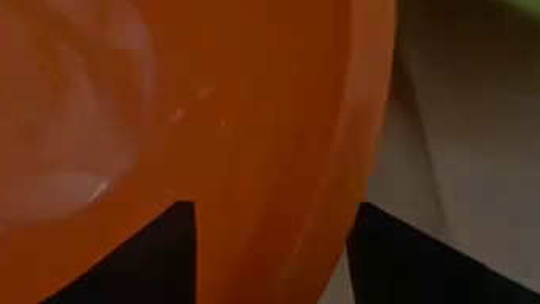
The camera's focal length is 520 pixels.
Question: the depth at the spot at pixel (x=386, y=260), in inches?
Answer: 3.5 in

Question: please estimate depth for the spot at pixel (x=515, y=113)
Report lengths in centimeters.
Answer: 16.7 cm

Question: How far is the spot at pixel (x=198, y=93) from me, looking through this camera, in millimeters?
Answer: 146 mm

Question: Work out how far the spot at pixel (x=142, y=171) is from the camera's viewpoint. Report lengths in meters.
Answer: 0.150 m

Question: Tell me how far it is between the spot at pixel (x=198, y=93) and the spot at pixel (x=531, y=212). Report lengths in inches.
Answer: 4.2 in

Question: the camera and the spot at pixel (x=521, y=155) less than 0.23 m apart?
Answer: yes

